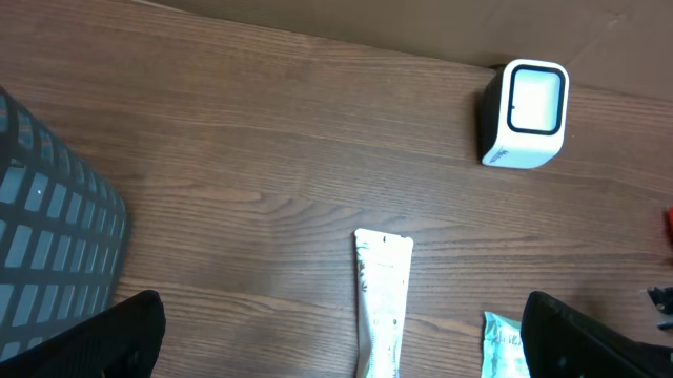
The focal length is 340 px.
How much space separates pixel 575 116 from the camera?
0.522 metres

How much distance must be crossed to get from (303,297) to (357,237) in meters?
0.096

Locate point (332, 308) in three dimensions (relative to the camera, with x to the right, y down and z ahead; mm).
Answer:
(-7, 140, 403)

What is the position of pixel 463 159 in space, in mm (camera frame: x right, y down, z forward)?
(175, -44, 480)

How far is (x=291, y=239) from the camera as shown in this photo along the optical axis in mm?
422

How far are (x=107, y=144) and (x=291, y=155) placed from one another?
235 mm

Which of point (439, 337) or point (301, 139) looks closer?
point (439, 337)

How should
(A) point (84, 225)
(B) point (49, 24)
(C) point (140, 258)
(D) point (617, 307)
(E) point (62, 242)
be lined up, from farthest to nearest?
(B) point (49, 24)
(D) point (617, 307)
(C) point (140, 258)
(A) point (84, 225)
(E) point (62, 242)

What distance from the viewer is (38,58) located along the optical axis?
1.505ft

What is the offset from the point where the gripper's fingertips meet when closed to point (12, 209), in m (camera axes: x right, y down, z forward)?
(-0.199, -0.022, 0.111)

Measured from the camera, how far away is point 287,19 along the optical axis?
0.494 m

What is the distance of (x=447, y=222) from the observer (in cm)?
45.0

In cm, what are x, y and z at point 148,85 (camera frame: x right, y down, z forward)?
(-25.9, -14.3, 46.3)

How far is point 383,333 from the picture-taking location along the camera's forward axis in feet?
1.199

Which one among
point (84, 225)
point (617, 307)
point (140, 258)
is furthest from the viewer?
point (617, 307)

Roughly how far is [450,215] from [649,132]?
0.366 meters

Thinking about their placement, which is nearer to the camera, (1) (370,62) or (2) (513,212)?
(2) (513,212)

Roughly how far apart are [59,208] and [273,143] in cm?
25.0

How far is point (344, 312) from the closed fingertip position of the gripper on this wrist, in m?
0.328

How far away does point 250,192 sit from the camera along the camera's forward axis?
17.09 inches

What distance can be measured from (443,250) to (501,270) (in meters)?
0.080

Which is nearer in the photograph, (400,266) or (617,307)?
(400,266)

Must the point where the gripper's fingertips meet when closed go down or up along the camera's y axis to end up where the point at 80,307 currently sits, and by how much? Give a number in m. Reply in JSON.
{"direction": "down", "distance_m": 0.071}

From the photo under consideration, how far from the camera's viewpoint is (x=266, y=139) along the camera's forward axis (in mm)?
458

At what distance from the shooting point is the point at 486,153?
0.458 metres

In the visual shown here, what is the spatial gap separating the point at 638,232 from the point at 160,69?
70.8 centimetres

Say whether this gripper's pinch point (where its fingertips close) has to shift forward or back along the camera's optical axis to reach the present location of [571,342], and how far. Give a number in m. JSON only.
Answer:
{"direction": "back", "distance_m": 0.021}
